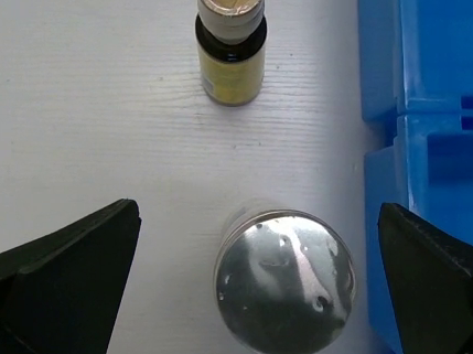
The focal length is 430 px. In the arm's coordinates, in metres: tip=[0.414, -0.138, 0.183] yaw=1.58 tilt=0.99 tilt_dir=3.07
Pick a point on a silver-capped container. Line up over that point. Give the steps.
Silver-capped container: at (283, 271)
Going straight down, the gripper lands at: (238, 209)
Error right in the picture ≈ 0.012 m
Error up in the picture ≈ -0.024 m
Picture right, in the arm's axes = (cos(yaw), sin(yaw)) = (cos(1.58), sin(1.58)) = (-0.009, 1.000)
Picture up, in the arm's axes = (-sin(yaw), cos(yaw)) = (-1.000, -0.009)
Move = error right × picture right + error up × picture up = 0.012 × (-0.009, 1.000) + (-0.024) × (-1.000, -0.009) = (0.024, 0.012) m
New position = tip + move = (0.414, -0.138) + (0.024, 0.012) = (0.438, -0.126) m
Distance to move = √(0.024² + 0.012²) = 0.027 m
Lined up already (within 0.02 m)? 0.027 ≥ 0.02, so no
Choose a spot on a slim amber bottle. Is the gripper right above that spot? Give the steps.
Slim amber bottle: at (232, 29)
Going straight down, the gripper lands at: (238, 209)
Error right in the picture ≈ -0.009 m
Error up in the picture ≈ 0.077 m
Picture right, in the arm's axes = (cos(yaw), sin(yaw)) = (cos(1.58), sin(1.58)) = (-0.009, 1.000)
Picture up, in the arm's axes = (-sin(yaw), cos(yaw)) = (-1.000, -0.009)
Move = error right × picture right + error up × picture up = -0.009 × (-0.009, 1.000) + 0.077 × (-1.000, -0.009) = (-0.077, -0.010) m
New position = tip + move = (0.414, -0.138) + (-0.077, -0.010) = (0.337, -0.148) m
Distance to move = √((-0.077)² + (-0.010)²) = 0.078 m
Lined up (within 0.02 m)? 0.078 ≥ 0.02, so no
